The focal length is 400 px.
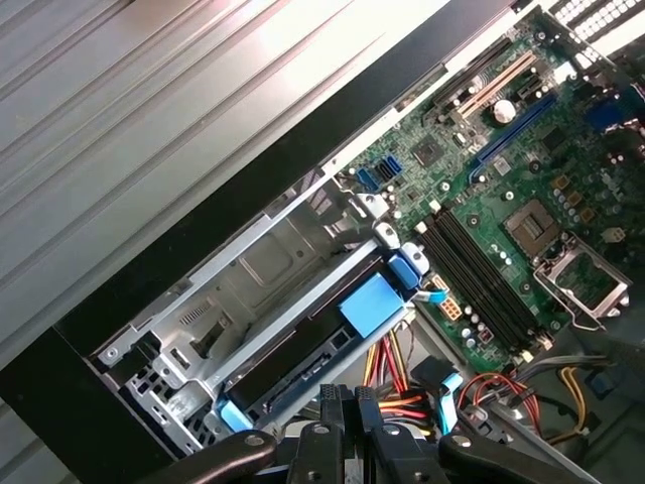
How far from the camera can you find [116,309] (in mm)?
165

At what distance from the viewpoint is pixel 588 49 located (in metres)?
0.333

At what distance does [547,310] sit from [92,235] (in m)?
0.398

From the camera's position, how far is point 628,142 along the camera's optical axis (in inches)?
13.64

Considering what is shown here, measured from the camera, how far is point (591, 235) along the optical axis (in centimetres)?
35.1

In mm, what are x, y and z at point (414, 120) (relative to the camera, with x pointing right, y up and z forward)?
(78, 108, 339)

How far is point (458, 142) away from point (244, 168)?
0.769 ft

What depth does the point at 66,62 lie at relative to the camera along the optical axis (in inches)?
12.97

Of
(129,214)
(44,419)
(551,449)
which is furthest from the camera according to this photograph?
(129,214)

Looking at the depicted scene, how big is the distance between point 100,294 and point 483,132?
12.47 inches

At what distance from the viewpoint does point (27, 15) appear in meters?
0.326

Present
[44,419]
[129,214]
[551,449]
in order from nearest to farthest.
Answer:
[44,419] < [551,449] < [129,214]

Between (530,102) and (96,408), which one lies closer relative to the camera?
(96,408)

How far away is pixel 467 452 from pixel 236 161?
296 millimetres

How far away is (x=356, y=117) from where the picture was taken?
0.175m

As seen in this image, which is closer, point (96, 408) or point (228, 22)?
point (96, 408)

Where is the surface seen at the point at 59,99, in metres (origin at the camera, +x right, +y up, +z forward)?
(-0.219, 0.124, 0.329)

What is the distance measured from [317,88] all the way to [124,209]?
197 millimetres

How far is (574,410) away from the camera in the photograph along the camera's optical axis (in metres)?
0.358

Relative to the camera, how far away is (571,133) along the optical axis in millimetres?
351

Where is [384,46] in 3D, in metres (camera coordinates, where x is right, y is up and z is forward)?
(0.056, 0.180, 0.355)

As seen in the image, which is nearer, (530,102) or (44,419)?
(44,419)

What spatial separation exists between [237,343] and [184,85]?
22.2 cm
